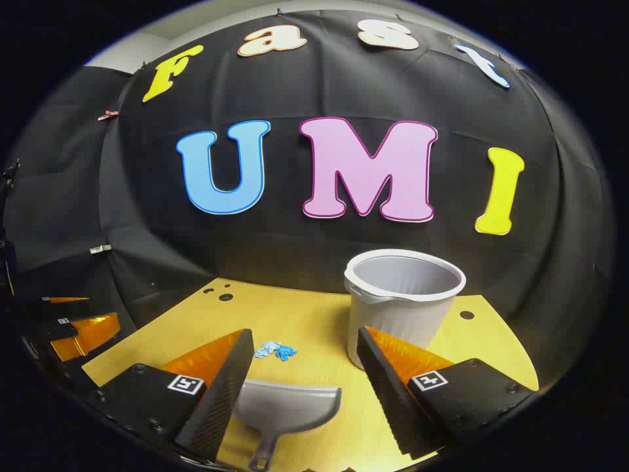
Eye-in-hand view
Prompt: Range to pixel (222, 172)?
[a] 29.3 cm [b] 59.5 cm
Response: b

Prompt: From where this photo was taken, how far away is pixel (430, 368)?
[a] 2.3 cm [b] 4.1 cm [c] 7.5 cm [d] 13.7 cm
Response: c

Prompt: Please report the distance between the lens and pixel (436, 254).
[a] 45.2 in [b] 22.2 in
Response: b

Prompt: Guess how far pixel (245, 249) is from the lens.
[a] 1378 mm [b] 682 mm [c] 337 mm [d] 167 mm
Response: b

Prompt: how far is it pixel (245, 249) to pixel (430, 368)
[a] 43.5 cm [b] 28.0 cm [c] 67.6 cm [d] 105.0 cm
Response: c

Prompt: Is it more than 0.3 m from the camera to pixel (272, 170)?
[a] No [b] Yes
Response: b

